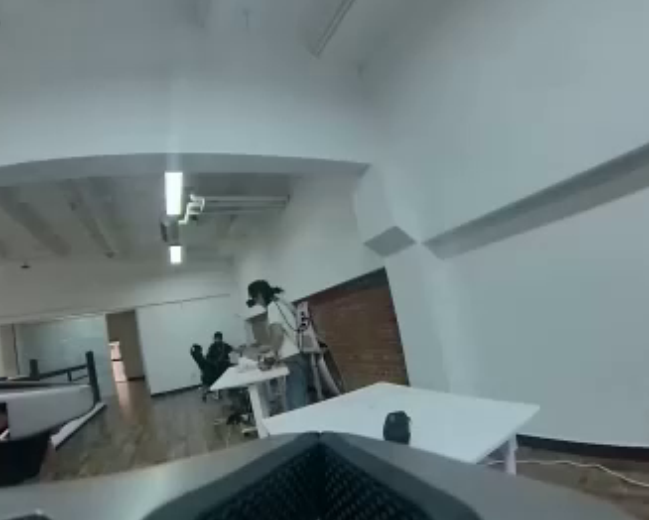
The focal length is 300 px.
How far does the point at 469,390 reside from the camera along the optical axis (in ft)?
5.773

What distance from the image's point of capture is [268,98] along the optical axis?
1729 mm

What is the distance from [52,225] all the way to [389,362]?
4.892 meters

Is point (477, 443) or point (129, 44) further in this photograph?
point (129, 44)

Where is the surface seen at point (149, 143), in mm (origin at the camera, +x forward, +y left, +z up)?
(1349, 874, 592)

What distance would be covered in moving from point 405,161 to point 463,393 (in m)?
1.573

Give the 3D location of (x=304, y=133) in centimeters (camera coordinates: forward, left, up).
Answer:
(180.0, 12.3, 78.5)

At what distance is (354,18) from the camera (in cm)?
175.9

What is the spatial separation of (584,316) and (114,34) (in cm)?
295.0

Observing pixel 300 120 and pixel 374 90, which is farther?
pixel 374 90

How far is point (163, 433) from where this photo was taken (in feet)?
9.437

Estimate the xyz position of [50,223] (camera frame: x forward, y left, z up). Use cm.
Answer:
(347.8, 396.6, 58.9)

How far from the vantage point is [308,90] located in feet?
6.180

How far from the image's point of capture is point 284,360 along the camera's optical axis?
6.867 ft

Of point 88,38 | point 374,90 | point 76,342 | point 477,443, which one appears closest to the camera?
point 477,443

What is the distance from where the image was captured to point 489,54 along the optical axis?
1.309m

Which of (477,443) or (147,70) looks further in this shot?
(147,70)

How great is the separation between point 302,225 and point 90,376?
4.642 metres

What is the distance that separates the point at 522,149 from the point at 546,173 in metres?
0.169

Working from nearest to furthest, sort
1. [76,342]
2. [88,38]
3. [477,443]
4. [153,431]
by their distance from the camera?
1. [477,443]
2. [88,38]
3. [153,431]
4. [76,342]

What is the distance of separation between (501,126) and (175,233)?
389.0 cm

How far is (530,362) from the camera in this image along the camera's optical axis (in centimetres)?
141.0

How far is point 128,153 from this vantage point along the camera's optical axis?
1290 mm
